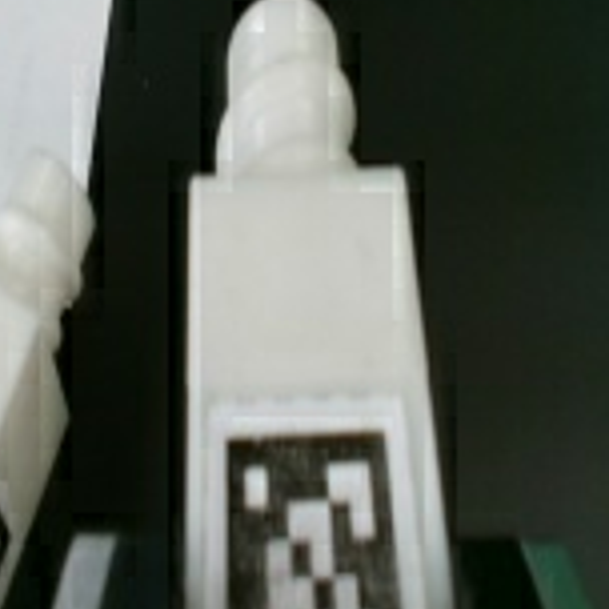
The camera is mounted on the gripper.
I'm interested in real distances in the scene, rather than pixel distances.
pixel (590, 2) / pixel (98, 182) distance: 17.2 centimetres
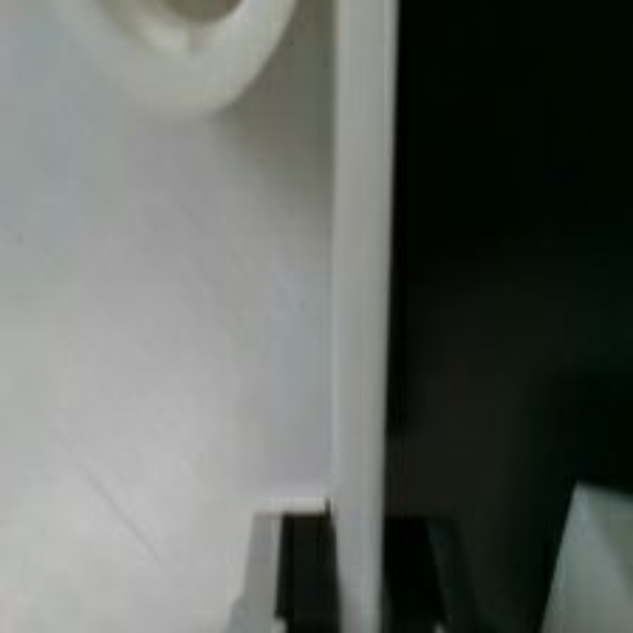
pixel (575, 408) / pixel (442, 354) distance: 3.1 centimetres
